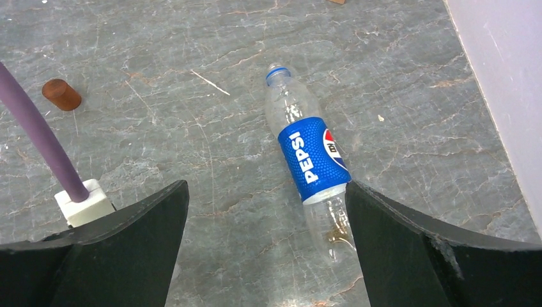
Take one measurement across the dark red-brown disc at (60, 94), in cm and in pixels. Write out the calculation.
Actual size ~ 3.0 cm
Edges: (53, 104), (69, 85)
Size in pixels = sqrt((69 - 53)**2 + (104 - 85)**2) = 25 px
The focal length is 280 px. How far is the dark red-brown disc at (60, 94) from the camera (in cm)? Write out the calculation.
Distance = focal length * actual size / size in pixels = 280 * 3.0 / 25 = 33.6 cm
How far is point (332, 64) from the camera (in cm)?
39.0
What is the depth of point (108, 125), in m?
0.345
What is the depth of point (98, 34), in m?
0.403
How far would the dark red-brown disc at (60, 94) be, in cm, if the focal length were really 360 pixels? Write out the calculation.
Distance = focal length * actual size / size in pixels = 360 * 3.0 / 25 = 43.2 cm
